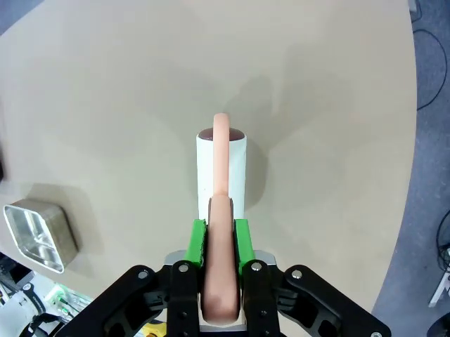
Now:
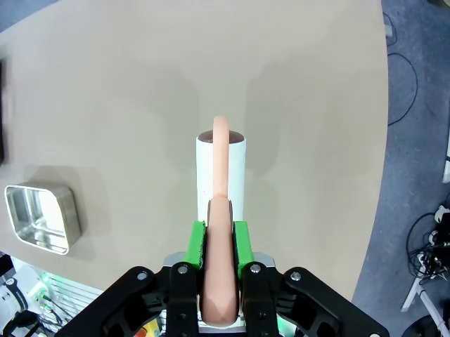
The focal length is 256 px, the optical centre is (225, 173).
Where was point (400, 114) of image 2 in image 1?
[430, 96]
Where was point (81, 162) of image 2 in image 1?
[67, 181]
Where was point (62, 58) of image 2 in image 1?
[37, 73]
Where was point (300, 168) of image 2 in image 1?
[302, 190]
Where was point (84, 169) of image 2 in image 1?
[70, 188]
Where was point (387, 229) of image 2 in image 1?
[417, 221]
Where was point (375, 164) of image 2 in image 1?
[400, 182]
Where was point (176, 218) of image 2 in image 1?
[165, 242]
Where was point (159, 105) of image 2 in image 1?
[131, 119]
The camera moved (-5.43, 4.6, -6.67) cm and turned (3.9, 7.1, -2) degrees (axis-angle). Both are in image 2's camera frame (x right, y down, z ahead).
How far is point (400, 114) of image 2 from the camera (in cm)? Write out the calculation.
In image 1: (430, 96)
Lens distortion: too large to triangulate
Estimated depth ≈ 106.4 cm
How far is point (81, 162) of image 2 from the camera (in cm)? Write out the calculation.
In image 1: (67, 181)
Lens distortion: too large to triangulate
Estimated depth ≈ 39.6 cm
